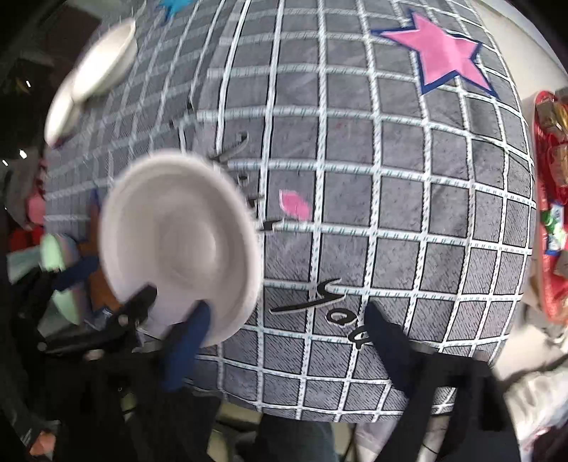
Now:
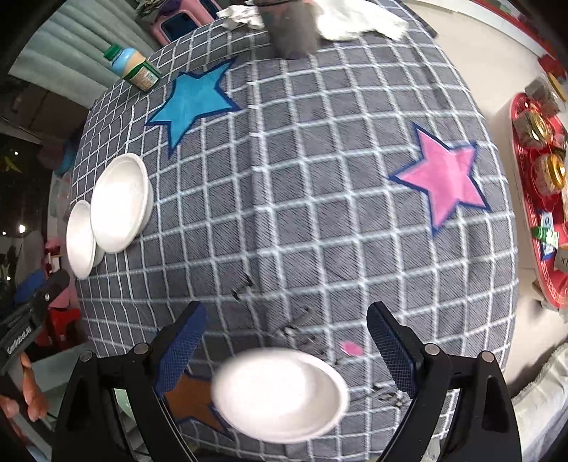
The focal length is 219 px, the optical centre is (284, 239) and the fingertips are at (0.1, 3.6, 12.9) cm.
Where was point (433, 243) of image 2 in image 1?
[424, 98]
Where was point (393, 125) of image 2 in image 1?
[384, 3]
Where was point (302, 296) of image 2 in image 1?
[241, 119]
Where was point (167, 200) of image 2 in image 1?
[145, 55]
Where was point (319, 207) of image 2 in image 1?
[285, 40]
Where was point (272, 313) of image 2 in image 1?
[200, 139]
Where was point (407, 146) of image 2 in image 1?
[397, 18]
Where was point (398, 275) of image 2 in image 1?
[373, 114]
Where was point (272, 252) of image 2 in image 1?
[223, 75]
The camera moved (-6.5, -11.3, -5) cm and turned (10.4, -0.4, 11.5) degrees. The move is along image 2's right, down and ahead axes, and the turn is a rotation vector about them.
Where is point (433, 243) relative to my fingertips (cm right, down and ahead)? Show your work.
In image 1: (424, 98)
Lens distortion: too large to triangulate
Estimated depth ≈ 19.1 cm
Right of the camera ≈ 15.7 cm
Down from the camera ≈ 0.4 cm
From the fingertips = (right, down, depth) − fingertips = (15.7, 0.4, 19.1) − (0.1, 3.6, 12.9) = (15.6, -3.2, 6.2) cm
If I closed now, would that point be between the fingertips? no
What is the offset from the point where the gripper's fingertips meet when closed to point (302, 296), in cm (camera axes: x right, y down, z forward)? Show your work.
In image 1: (241, 119)
Lens distortion: too large to triangulate
Estimated depth ≈ 21.3 cm
Right of the camera = (x − centre x) × depth ÷ focal length = (302 − 284) × 21.3 ÷ 219 = 1.8 cm
Down from the camera = (y − centre y) × depth ÷ focal length = (296 − 239) × 21.3 ÷ 219 = 5.5 cm
From the fingertips = (right, down, depth) − fingertips = (1.8, 5.5, 21.3) − (0.1, 3.6, 12.9) = (1.7, 1.9, 8.4) cm
If I closed now, would that point be between the fingertips? no
